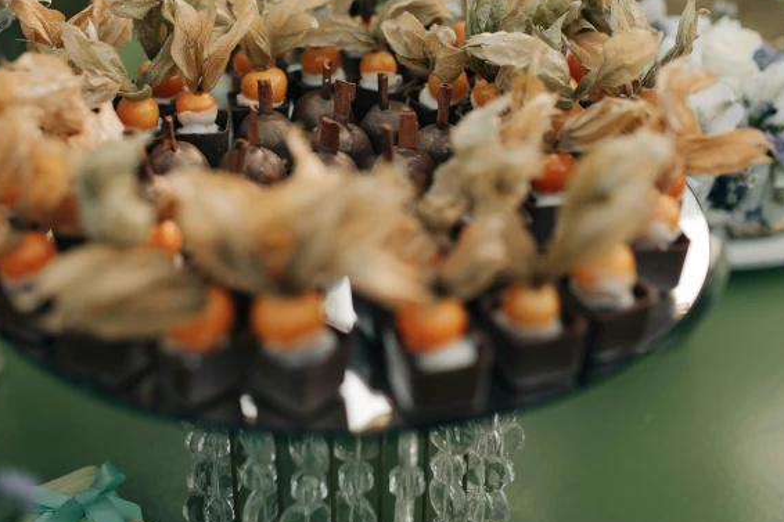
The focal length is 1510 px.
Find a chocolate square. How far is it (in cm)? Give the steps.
Pixel: (441, 384)
Edge pixels: (388, 380), (489, 384)
Apparent size = √((489 - 388)² + (384 - 380)²) = 101 px
Real size ≈ 3.3 cm
Depth = focal length × real size / apparent size = 1510 × 3.3 / 101 = 49.3 cm
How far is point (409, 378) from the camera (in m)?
0.49
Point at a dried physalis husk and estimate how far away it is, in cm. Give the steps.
Pixel: (115, 292)
Edge pixels: (13, 298), (205, 294)
Apparent size = √((205 - 13)² + (298 - 294)²) = 192 px
Real size ≈ 6.1 cm
Depth = focal length × real size / apparent size = 1510 × 6.1 / 192 = 48.0 cm
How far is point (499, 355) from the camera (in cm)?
50.7
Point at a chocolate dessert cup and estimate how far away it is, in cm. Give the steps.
Pixel: (536, 353)
Edge pixels: (493, 345), (582, 360)
Apparent size = √((582 - 493)² + (360 - 345)²) = 90 px
Real size ≈ 3.0 cm
Depth = focal length × real size / apparent size = 1510 × 3.0 / 90 = 50.3 cm
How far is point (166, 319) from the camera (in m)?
0.48
